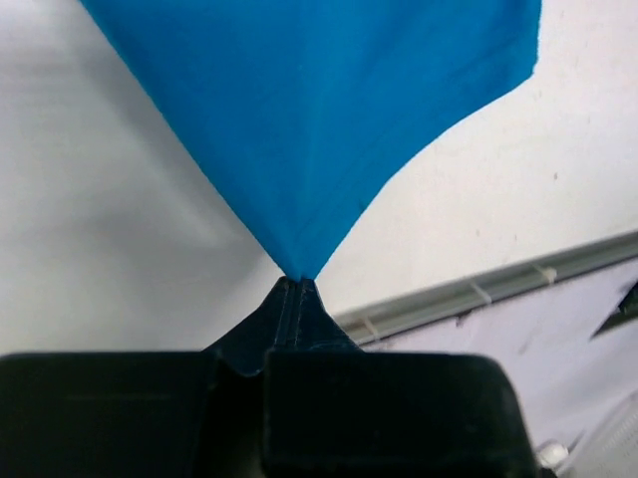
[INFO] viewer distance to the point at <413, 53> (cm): 15.7
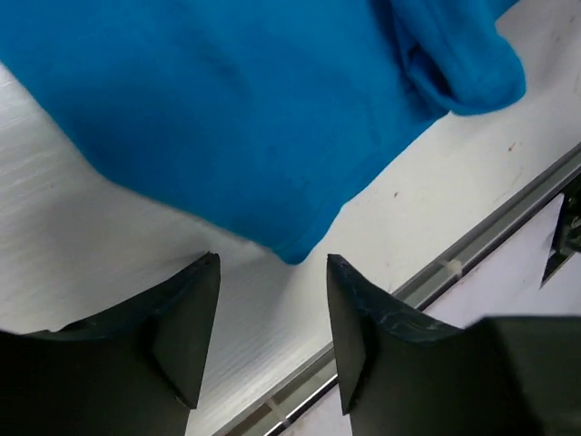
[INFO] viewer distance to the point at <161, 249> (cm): 13.6
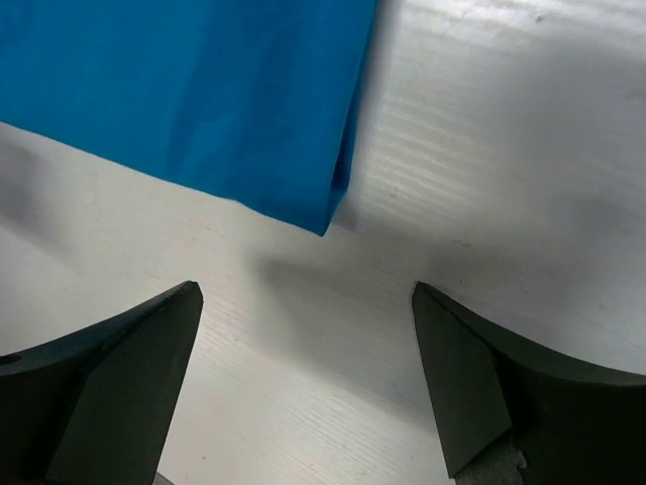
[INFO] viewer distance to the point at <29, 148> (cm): 22.5
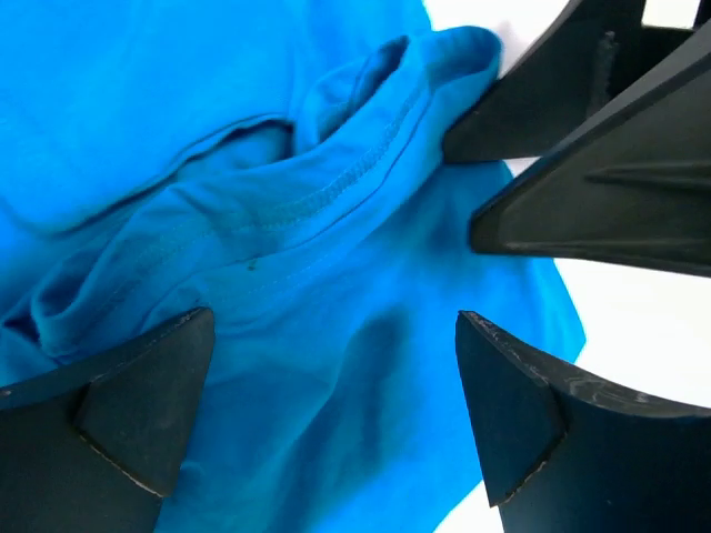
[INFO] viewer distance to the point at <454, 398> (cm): 19.2
